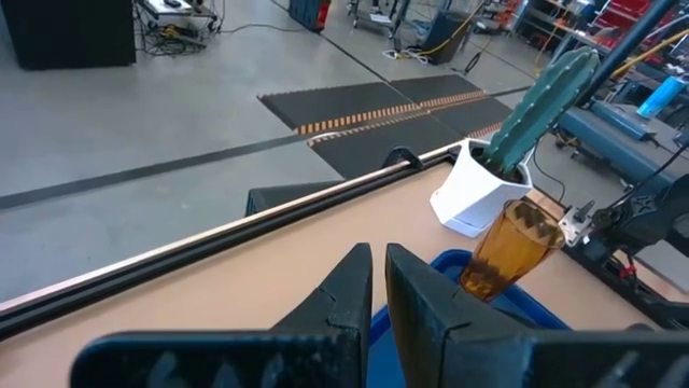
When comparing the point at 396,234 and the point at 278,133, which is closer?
the point at 396,234

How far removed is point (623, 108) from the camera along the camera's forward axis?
4.066 ft

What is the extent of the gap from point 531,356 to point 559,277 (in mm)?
768

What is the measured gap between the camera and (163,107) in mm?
2094

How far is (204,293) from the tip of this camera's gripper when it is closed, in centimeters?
37.6

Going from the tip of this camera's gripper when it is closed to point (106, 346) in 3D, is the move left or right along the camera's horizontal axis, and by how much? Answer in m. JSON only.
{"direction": "left", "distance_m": 0.035}

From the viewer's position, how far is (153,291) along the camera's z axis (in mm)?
406

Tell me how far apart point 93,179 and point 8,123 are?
1.795 ft

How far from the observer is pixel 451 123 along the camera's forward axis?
3.154m

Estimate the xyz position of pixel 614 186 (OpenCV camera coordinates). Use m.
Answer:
(2.486, -0.098, 3.216)

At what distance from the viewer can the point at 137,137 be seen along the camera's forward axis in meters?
1.838

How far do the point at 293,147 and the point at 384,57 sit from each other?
2277mm

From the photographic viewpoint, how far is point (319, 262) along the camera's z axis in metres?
0.517

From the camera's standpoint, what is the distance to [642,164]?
0.946m

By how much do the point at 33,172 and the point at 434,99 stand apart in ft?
10.105

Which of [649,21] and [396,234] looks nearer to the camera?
[396,234]

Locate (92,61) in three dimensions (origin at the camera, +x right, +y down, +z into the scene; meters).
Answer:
(-1.582, -0.838, 2.133)

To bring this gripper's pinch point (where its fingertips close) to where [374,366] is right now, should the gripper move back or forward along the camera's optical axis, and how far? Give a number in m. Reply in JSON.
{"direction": "forward", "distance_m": 0.302}

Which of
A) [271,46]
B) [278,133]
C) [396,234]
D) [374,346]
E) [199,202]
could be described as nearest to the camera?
[374,346]

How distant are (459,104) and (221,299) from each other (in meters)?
3.540

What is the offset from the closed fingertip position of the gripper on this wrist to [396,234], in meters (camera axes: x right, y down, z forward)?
(0.077, 0.047, 0.512)

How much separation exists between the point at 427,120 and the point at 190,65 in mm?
1955

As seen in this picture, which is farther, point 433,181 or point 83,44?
point 83,44

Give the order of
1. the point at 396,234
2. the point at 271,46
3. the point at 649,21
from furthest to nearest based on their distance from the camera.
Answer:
the point at 271,46 → the point at 649,21 → the point at 396,234

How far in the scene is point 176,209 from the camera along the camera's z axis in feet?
5.144

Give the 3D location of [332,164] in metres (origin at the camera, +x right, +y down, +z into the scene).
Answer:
(-0.096, -0.204, 2.162)

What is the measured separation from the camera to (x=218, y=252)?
474 mm
